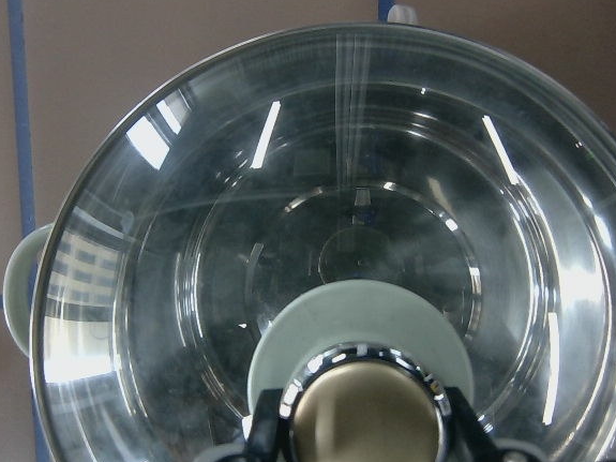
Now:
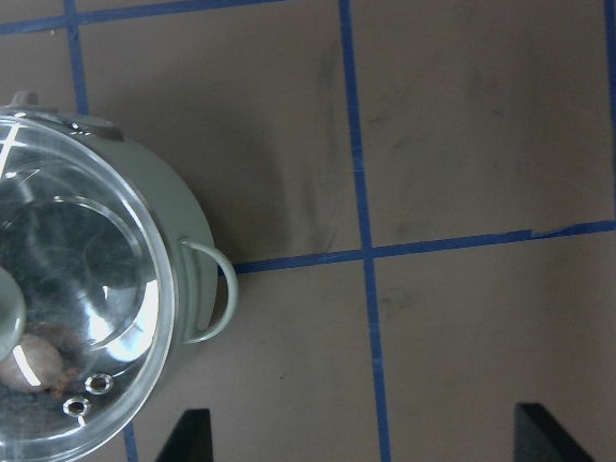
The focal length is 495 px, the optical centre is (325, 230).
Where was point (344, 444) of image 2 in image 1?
out of view
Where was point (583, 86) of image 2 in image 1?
out of view
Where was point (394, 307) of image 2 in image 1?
out of view
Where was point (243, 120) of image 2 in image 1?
out of view
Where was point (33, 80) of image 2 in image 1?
[323, 7]
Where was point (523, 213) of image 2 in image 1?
out of view
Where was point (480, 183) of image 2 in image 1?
out of view
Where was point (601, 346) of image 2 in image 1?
out of view
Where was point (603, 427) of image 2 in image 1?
out of view
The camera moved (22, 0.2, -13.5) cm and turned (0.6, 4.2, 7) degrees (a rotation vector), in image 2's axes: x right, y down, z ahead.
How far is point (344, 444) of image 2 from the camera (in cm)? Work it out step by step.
Match in image 1: out of view, so can't triangulate
Depth ≈ 47.5 cm
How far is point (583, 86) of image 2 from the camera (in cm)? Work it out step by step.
Match in image 1: out of view, so can't triangulate
Depth ≈ 44.2 cm
